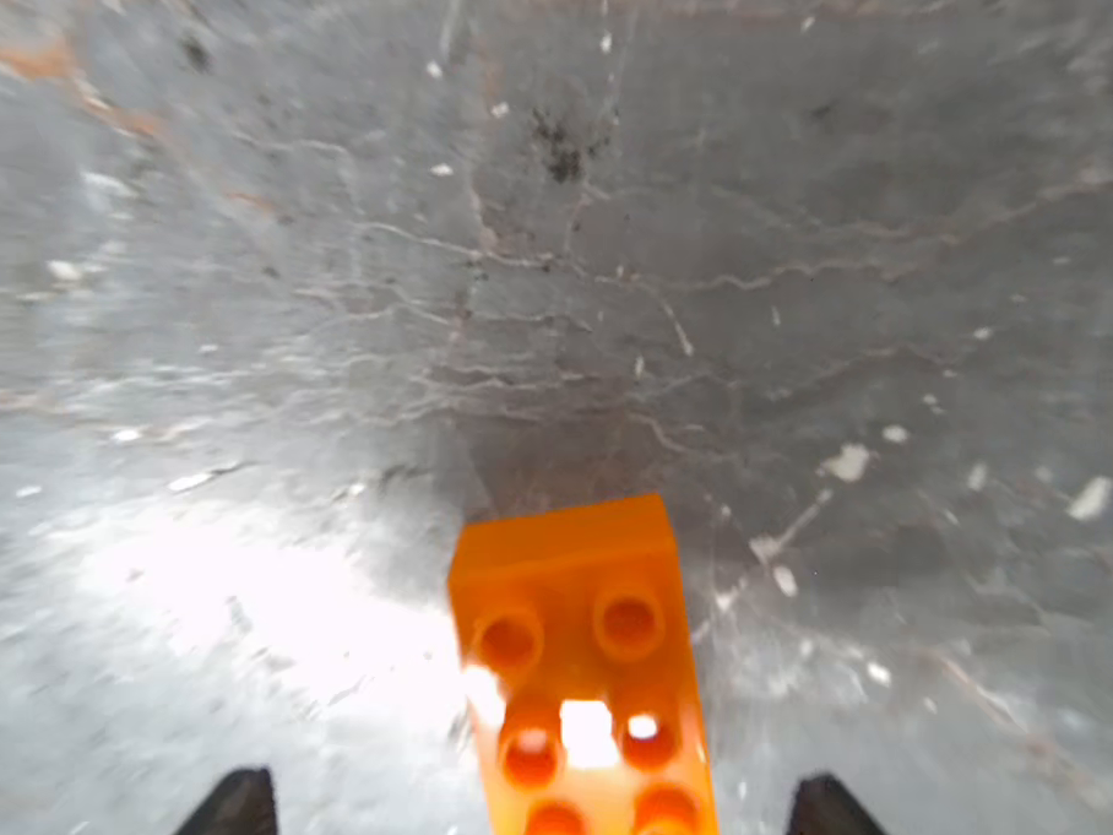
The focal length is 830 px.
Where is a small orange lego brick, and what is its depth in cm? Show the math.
Pixel: (580, 674)
Opposite edges: (472, 722), (696, 686)
Size in pixels = sqrt((696 - 472)**2 + (722 - 686)**2) = 227 px
Physical size ~ 3.1 cm
Distance from the camera = focal length * physical size / size in pixels = 830 * 3.1 / 227 = 11.3 cm
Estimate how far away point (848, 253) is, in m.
0.12
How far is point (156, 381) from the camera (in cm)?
12.9
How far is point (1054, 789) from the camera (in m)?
0.13
